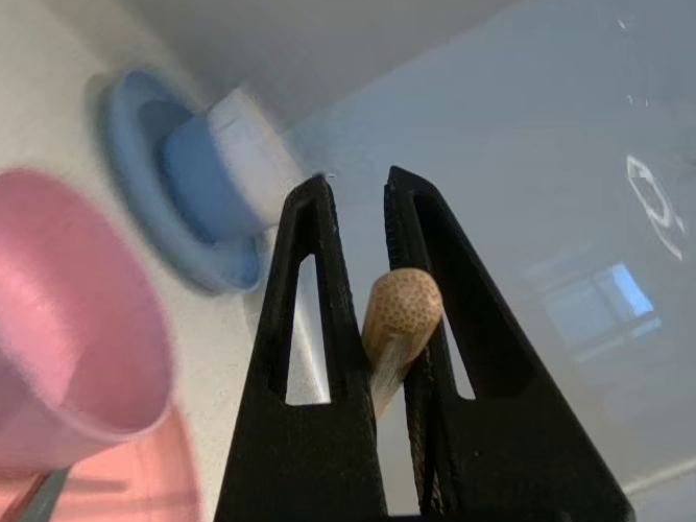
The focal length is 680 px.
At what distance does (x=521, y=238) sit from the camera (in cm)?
51.7

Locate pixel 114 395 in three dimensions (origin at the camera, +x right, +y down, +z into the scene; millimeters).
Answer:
(-92, 52, 263)

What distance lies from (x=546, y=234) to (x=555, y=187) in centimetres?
4.1

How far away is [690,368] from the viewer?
1.412ft

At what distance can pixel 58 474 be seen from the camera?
243 millimetres

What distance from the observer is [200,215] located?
456 millimetres

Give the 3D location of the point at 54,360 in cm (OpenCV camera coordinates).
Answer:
(-11.7, 4.0, 26.7)

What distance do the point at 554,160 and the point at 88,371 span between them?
0.392m

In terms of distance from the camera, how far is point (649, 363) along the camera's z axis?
1.447 ft

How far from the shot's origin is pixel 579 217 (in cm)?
50.5

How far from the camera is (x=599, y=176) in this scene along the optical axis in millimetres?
512

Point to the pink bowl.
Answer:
(24,323)

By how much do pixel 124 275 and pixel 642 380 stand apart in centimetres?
32.5

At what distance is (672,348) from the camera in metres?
0.440
